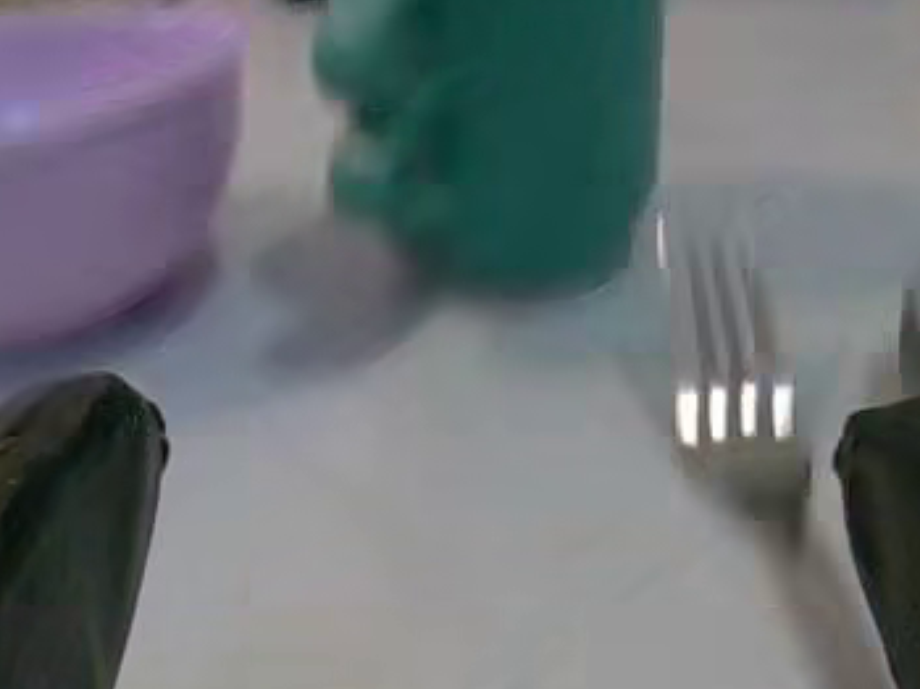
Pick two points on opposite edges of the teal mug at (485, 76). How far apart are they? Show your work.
True size ≈ 7.6 cm
Edge pixels: (316, 76), (661, 76)
Size in the image = 661 − 316 = 345 px
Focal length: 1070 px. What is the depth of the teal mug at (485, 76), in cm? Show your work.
Distance from the camera = focal length × true size / size in the image = 1070 × 7.6 / 345 = 23.6 cm
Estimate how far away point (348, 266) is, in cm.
27.8
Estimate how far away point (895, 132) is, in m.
0.31
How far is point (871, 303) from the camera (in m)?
0.23
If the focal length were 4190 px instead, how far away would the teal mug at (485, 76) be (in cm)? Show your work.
Distance from the camera = focal length × true size / size in the image = 4190 × 7.6 / 345 = 92.3 cm
